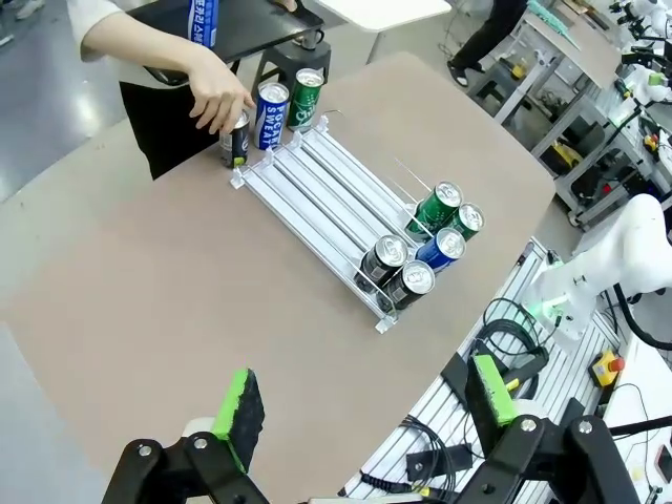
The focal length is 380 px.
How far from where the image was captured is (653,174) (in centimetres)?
155.6

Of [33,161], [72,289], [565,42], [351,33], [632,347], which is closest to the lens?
[72,289]

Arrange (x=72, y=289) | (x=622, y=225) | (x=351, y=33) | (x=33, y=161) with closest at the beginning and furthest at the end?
(x=72, y=289) → (x=622, y=225) → (x=33, y=161) → (x=351, y=33)

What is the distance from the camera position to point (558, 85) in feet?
8.363

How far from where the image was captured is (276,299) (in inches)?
23.67

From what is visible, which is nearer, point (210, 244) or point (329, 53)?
point (210, 244)

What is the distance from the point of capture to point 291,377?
55.8cm

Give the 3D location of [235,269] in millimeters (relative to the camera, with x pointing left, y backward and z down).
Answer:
(161, -604, 22)

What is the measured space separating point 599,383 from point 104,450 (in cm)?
117.9

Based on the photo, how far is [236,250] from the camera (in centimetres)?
61.7

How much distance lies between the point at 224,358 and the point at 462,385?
512 mm

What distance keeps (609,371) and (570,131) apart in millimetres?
2247

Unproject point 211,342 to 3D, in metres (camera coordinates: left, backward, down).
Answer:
(0.187, -0.547, 0.132)

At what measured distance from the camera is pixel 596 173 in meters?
2.194

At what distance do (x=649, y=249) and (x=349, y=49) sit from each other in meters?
2.468

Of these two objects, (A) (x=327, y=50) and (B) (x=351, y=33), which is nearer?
(A) (x=327, y=50)

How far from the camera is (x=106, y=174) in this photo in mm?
1571

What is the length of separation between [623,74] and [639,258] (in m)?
2.373

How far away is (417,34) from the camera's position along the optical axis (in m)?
2.853

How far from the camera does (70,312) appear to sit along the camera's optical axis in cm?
50.0

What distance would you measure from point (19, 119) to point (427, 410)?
2.455 meters

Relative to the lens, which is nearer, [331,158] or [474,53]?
[331,158]

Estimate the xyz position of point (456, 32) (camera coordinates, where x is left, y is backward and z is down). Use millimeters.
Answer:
(-1163, -3086, -2151)
